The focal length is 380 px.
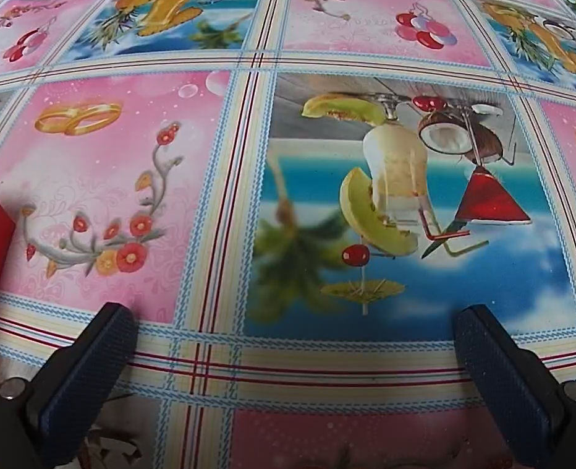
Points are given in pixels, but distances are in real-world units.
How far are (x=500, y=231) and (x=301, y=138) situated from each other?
89 mm

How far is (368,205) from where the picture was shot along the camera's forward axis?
13.7 cm

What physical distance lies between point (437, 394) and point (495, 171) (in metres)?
0.098

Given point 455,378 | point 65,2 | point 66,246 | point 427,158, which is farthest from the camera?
point 65,2

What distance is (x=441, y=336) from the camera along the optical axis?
11.2 centimetres

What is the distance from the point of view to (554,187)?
0.464ft

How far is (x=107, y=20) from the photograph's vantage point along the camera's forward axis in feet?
0.716

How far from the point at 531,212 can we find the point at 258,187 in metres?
0.113

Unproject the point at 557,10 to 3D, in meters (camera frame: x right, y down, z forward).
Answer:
(0.266, -0.212, 0.253)

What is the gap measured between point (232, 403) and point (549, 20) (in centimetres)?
36.7

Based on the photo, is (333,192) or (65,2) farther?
(65,2)

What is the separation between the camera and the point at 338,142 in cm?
15.3

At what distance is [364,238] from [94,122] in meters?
0.136

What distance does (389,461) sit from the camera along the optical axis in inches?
3.64

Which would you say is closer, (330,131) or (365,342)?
(365,342)

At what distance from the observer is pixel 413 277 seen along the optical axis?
0.123m

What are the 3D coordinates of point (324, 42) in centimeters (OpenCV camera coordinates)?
(2.0, -10.7, 19.2)

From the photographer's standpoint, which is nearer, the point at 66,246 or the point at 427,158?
the point at 66,246

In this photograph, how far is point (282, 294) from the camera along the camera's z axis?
12.0 cm

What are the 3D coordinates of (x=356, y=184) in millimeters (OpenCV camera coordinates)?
(26, -19, 142)

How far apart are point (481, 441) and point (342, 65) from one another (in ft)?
0.581

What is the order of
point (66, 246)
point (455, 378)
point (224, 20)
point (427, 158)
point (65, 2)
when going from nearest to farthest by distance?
1. point (455, 378)
2. point (66, 246)
3. point (427, 158)
4. point (224, 20)
5. point (65, 2)

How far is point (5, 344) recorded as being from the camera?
107mm
